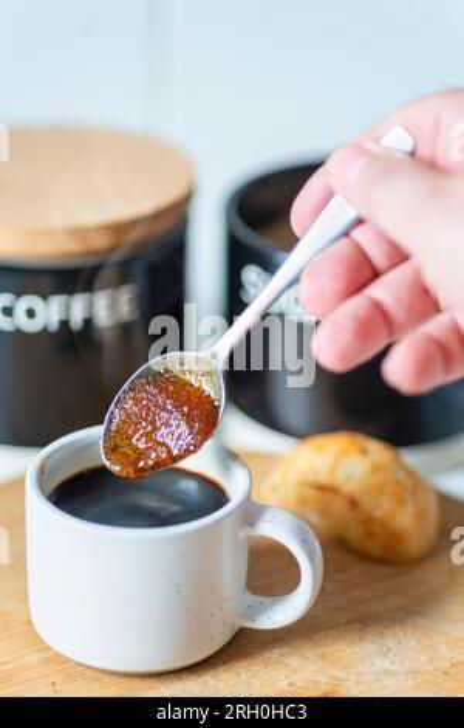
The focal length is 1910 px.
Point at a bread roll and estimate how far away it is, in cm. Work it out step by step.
Pixel: (358, 494)
Opposite edges: (282, 460), (438, 532)
Size in the image = sqrt((438 - 282)^2 + (532 - 460)^2) = 172 px
True size: about 6.5 cm
Distance from the camera = focal length * true size / size in the image = 1910 * 6.5 / 172 = 72.2 cm
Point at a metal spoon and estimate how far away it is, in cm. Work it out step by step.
Pixel: (265, 301)
Opposite edges: (104, 459), (413, 140)
Size in the image = sqrt((413 - 104)^2 + (459 - 140)^2) = 444 px
True size: about 15.5 cm
Distance from the camera = focal length * true size / size in the image = 1910 * 15.5 / 444 = 66.7 cm
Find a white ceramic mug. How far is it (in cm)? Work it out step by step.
Pixel: (153, 570)
Opposite edges: (30, 564), (320, 576)
Size in the image = sqrt((320 - 30)^2 + (576 - 564)^2) = 290 px
True size: about 9.7 cm
Distance from the camera = focal length * true size / size in the image = 1910 * 9.7 / 290 = 63.9 cm
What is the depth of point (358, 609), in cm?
69.3
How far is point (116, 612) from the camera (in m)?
0.632
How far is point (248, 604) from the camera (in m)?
0.664
